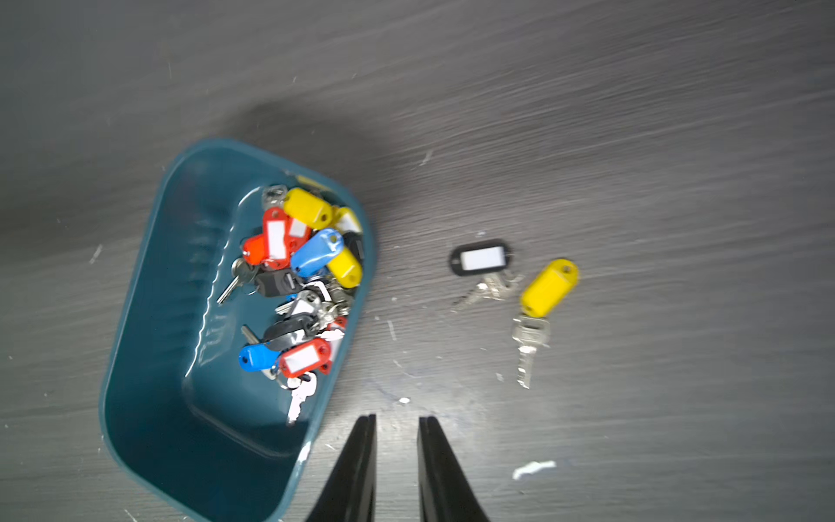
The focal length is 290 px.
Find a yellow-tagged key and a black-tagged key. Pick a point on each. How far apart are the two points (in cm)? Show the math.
Yellow-tagged key: pixel (549, 287), depth ≈ 22.3 cm
Black-tagged key: pixel (481, 260), depth ≈ 23.2 cm
Difference in the image plane ≈ 5.3 cm
Depth difference = 23.2 - 22.3 = 0.9 cm
Straight-line distance = √(difference in the image plane² + depth difference²) = √(5.3² + 0.9²) = 5.4 cm
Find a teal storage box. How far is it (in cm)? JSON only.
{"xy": [172, 362], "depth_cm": 25.7}
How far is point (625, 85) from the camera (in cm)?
21.5
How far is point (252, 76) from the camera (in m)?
0.269
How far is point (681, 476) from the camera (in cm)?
21.5
